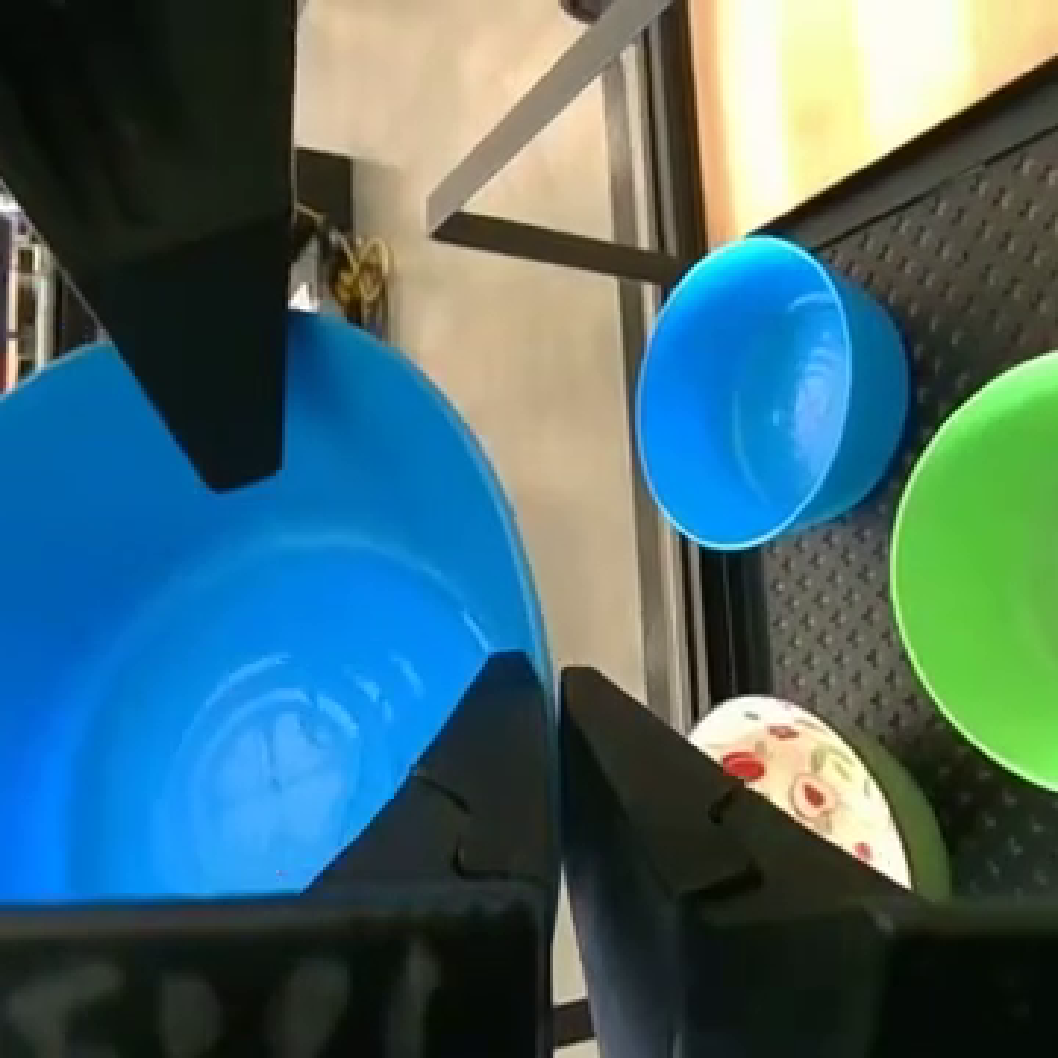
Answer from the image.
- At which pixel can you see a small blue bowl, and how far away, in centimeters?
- (768, 383), 41cm
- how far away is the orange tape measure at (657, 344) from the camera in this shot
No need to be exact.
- Not in view.
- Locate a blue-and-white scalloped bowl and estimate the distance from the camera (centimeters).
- Blue-and-white scalloped bowl not found.
